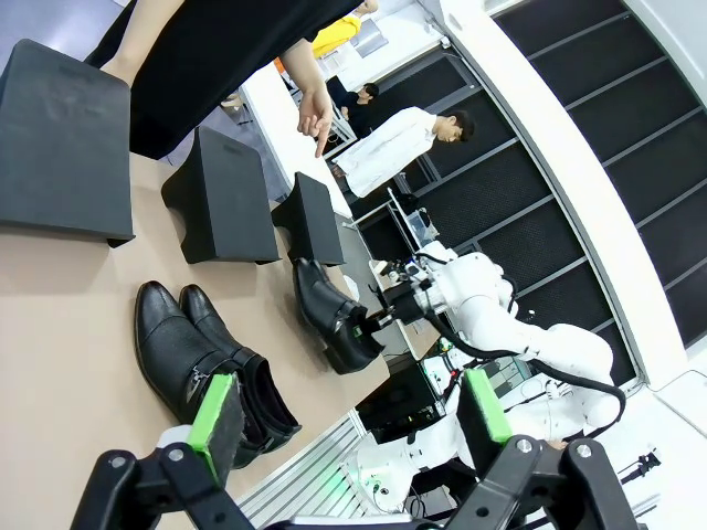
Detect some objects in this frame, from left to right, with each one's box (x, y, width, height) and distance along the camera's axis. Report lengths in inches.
- black shoe stand: [0, 40, 134, 206], 14.7 in
- black shoe stand: [161, 127, 118, 137], 26.4 in
- black shoe stand: [272, 172, 73, 94], 40.1 in

